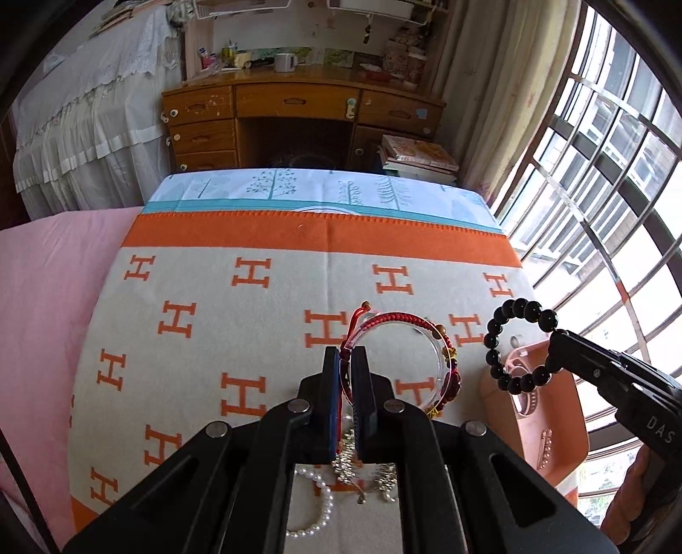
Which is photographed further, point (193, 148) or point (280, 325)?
point (193, 148)

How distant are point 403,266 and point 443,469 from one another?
12.09 inches

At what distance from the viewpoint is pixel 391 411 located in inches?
2.94

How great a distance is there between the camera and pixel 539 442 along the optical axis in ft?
0.70

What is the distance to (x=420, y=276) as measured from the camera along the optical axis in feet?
1.10

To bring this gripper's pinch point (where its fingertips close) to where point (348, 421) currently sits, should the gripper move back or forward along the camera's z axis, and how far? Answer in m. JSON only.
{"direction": "forward", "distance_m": 0.093}

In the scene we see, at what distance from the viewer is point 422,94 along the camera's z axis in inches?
32.46

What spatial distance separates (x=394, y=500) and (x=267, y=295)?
0.26m

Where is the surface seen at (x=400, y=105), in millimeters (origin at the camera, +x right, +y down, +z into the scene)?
(238, -721, 829)

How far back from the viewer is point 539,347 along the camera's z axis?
0.27 m

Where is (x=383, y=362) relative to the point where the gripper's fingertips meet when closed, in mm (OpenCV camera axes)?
(46, 42, 133)

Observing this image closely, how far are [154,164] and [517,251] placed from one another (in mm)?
1649

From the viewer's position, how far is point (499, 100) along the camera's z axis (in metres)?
0.49

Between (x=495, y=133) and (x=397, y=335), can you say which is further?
(x=495, y=133)

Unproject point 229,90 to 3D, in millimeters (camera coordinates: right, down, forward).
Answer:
(-432, -780, 742)

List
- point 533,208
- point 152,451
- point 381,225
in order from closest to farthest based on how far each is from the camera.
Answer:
point 152,451, point 381,225, point 533,208

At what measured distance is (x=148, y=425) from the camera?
0.19 metres

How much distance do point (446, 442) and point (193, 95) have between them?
1.24 metres

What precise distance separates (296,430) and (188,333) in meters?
0.24

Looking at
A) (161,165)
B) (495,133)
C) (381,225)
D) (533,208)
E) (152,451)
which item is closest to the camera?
(152,451)

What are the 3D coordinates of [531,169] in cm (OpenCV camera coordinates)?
(69.4, -43.4, 68.7)

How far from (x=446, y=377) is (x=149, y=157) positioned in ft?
4.53

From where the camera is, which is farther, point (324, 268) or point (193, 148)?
point (193, 148)

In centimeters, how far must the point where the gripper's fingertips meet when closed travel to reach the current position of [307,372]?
13.2

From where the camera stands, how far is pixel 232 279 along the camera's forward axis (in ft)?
0.98

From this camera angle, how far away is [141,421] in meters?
0.19

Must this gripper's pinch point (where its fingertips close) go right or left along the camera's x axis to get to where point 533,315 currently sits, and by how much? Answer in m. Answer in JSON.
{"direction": "right", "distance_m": 0.125}
